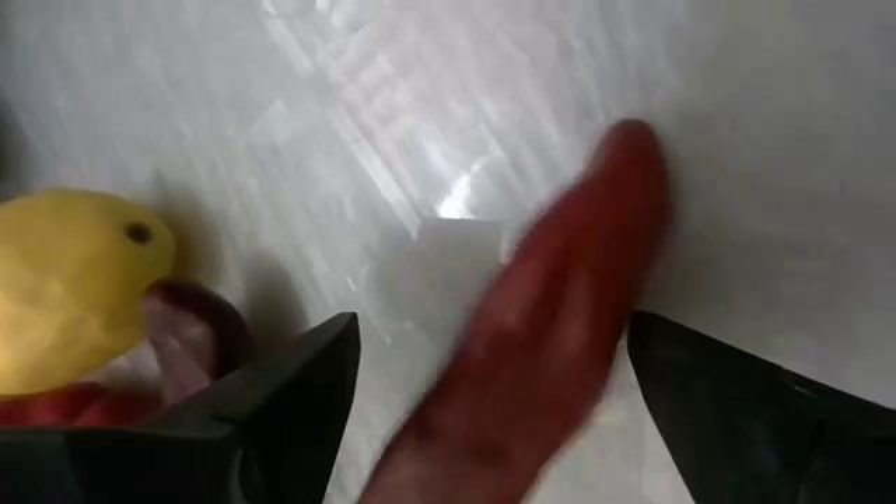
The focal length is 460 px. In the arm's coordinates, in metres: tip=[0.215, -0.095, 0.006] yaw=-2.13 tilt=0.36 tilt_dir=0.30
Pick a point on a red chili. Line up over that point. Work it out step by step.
Red chili: pixel (545, 349)
Going straight down, the gripper lands at: (494, 335)
Gap right in the image ≈ 0.013 m
Gap up in the image ≈ 0.001 m
Image right, in the arm's axes = (cos(yaw), sin(yaw)) = (cos(-2.13), sin(-2.13)) = (-0.531, -0.848)
Image up, in the arm's axes = (-sin(yaw), cos(yaw)) = (0.848, -0.531)
Move = gap right × image right + gap up × image up = 0.013 × (-0.531, -0.848) + 0.001 × (0.848, -0.531) = (-0.006, -0.012) m
Target = tip + move = (0.215, -0.095) + (-0.006, -0.012) = (0.209, -0.107) m
Distance to move = √((-0.006)² + (-0.012)²) = 0.013 m
Lined up before the move (within 0.02 m)? 0.013 < 0.02, so yes
